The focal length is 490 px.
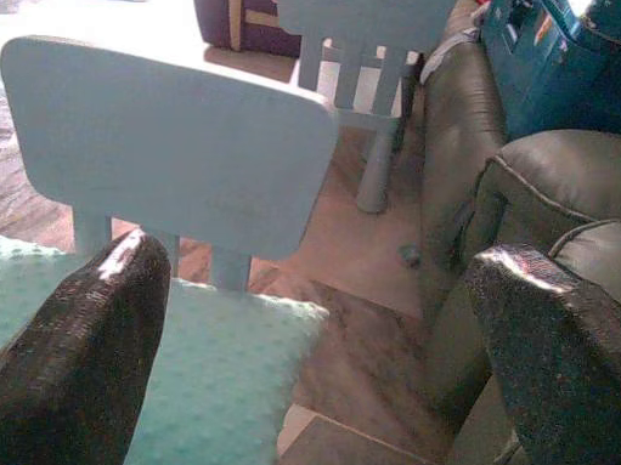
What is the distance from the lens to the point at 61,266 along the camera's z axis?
0.533m

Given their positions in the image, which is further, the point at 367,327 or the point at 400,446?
the point at 367,327

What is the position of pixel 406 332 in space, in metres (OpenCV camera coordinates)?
(0.209, 0.216, 1.099)

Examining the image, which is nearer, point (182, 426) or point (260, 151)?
point (182, 426)

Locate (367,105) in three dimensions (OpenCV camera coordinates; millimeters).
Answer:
(138, -308, 1212)

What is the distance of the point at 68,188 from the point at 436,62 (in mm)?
981

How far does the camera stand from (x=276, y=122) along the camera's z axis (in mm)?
482

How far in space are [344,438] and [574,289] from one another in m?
0.900

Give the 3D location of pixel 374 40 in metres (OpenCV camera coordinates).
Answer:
(0.138, -0.412, 1.077)

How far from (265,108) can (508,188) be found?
33.1cm

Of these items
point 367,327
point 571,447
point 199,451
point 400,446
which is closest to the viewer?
point 571,447

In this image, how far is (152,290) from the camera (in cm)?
9.0

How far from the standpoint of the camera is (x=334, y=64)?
117.7 cm

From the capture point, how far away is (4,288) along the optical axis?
0.489 metres

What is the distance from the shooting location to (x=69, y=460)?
0.202 feet

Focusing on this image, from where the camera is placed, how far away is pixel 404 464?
2.894ft

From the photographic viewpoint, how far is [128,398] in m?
0.080

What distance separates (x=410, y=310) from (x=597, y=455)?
1.105 meters

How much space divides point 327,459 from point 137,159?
62.2 cm

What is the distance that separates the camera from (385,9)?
102.2 centimetres

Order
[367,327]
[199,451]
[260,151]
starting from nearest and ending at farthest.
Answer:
[199,451] → [260,151] → [367,327]

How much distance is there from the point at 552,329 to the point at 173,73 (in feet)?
1.548

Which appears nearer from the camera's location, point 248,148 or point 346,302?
point 248,148
